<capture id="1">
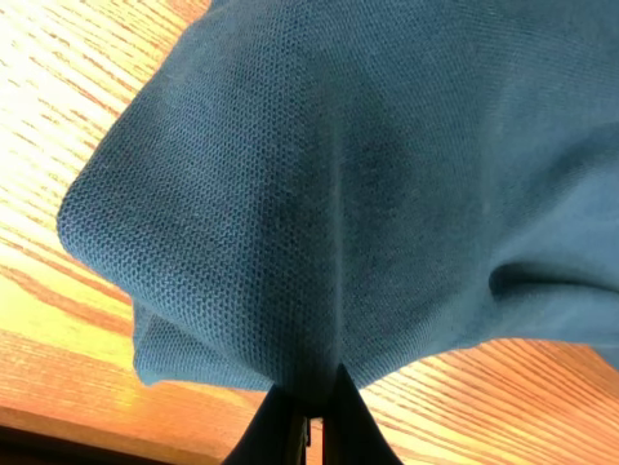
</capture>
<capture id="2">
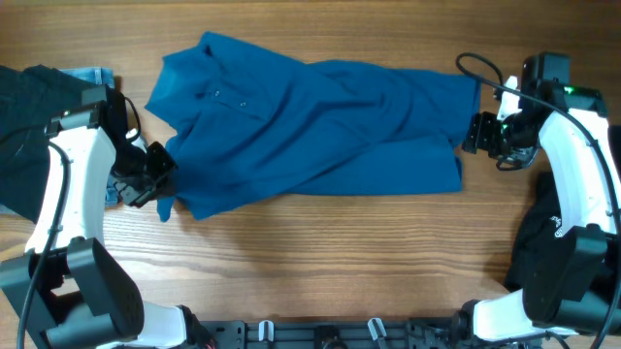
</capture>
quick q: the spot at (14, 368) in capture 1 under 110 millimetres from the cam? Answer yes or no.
No.
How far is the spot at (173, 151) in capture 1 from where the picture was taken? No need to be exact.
The camera is 96 millimetres from the spot at (173, 151) in capture 1.
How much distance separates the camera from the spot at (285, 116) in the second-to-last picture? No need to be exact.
Around 98 millimetres.
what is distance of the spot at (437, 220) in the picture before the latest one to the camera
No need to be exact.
Roughly 160 millimetres from the viewpoint.
